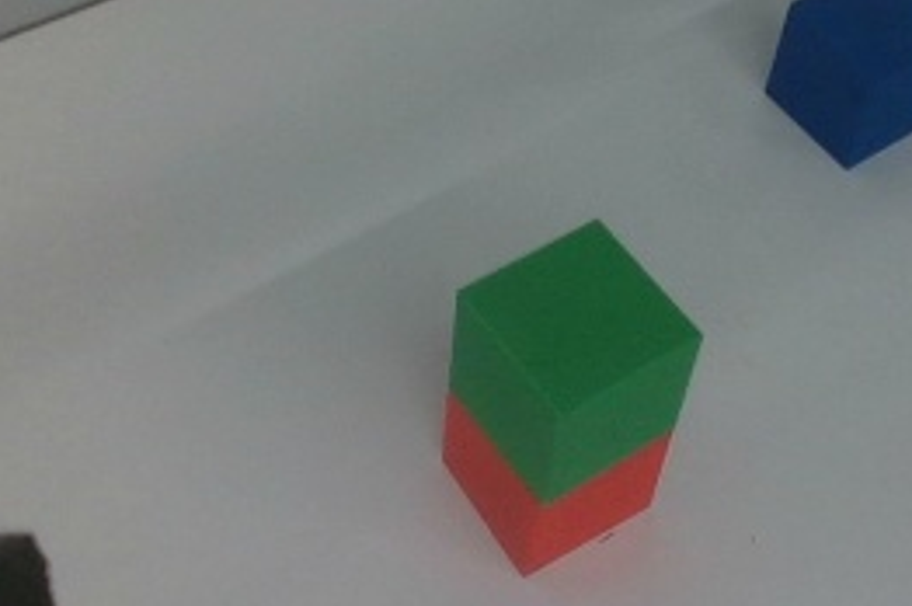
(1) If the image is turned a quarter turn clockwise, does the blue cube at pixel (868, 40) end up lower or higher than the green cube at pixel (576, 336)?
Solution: lower
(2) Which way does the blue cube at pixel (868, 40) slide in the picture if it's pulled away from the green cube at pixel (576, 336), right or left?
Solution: right
